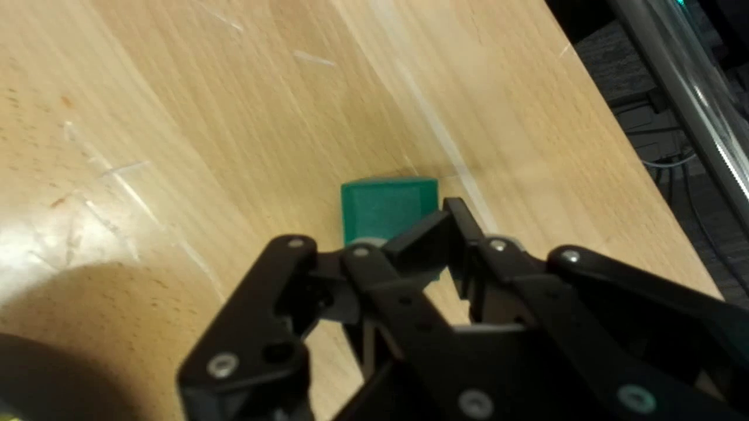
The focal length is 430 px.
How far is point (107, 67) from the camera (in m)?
0.192
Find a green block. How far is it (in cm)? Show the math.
Location: (386, 203)
Endpoints: (342, 212), (437, 206)
Size in the image = √((437 - 342)² + (212 - 206)²) = 95 px
True size ≈ 3.8 cm
Depth = focal length × true size / size in the image = 430 × 3.8 / 95 = 17.2 cm
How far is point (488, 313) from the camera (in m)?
0.120
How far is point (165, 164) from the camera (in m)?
0.197
